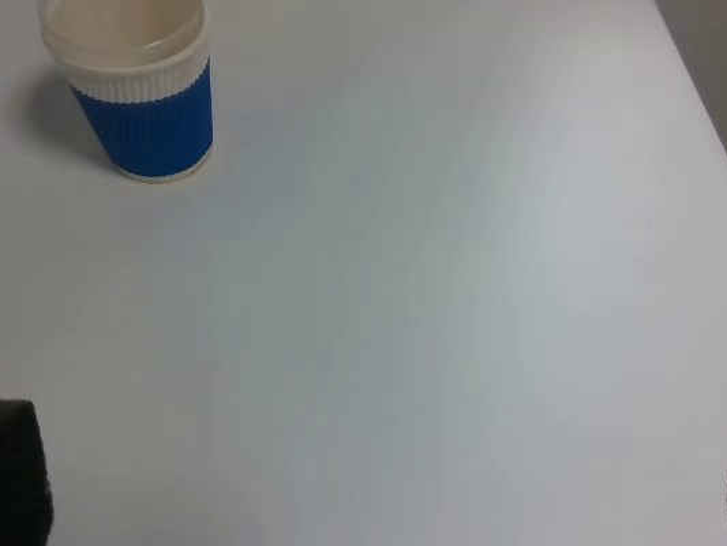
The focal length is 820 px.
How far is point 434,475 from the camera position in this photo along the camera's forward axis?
14.67 inches

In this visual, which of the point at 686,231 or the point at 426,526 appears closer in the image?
the point at 426,526

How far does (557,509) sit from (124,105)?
278 mm

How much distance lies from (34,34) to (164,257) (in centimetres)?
19.8

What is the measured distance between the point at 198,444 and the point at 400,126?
9.03 inches

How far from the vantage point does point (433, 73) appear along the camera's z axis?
0.53 meters

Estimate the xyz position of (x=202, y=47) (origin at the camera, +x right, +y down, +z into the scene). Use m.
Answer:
(-0.079, -0.111, 0.405)

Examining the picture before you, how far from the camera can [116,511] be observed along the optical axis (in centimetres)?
35.8

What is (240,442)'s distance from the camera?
0.38 meters

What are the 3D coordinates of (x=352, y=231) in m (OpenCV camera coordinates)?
(-0.006, -0.023, 0.452)

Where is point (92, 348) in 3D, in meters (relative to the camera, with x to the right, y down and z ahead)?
(-0.132, 0.037, 0.403)

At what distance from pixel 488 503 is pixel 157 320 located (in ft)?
0.60

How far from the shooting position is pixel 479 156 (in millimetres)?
489

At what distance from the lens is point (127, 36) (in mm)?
420

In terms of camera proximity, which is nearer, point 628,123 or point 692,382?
point 692,382

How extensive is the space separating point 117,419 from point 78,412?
0.02 metres

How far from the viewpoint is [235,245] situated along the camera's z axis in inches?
17.47

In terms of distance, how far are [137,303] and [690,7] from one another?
2.135 ft

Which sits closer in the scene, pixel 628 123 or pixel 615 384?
pixel 615 384

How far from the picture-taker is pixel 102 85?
15.44 inches

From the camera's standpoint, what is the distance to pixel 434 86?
0.52 meters
